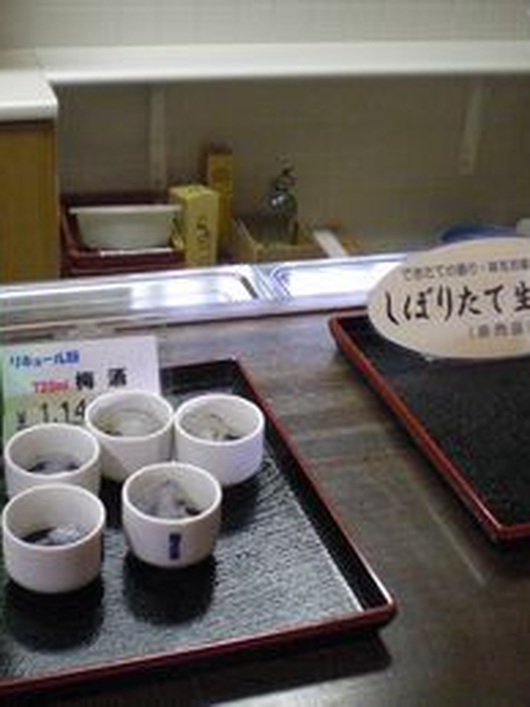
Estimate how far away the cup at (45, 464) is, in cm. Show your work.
Endpoints: (3, 460), (100, 460)
Real size ≈ 5.7 cm
Size in the image = 100 − 3 = 97 px
Focal length ≈ 1030 px
Distance = focal length × real size / size in the image = 1030 × 5.7 / 97 = 60.5 cm
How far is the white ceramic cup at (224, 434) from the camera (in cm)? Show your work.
Endpoints: (224, 393), (224, 487)
Real size ≈ 5.9 cm
Size in the image = 487 − 393 = 94 px
Distance = focal length × real size / size in the image = 1030 × 5.9 / 94 = 64.6 cm
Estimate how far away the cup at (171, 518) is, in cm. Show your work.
Endpoints: (171, 461), (171, 568)
Real size ≈ 6.0 cm
Size in the image = 568 − 461 = 107 px
Distance = focal length × real size / size in the image = 1030 × 6.0 / 107 = 57.8 cm
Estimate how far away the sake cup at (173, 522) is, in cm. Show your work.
Endpoints: (173, 461), (173, 568)
Real size ≈ 6.0 cm
Size in the image = 568 − 461 = 107 px
Distance = focal length × real size / size in the image = 1030 × 6.0 / 107 = 57.8 cm
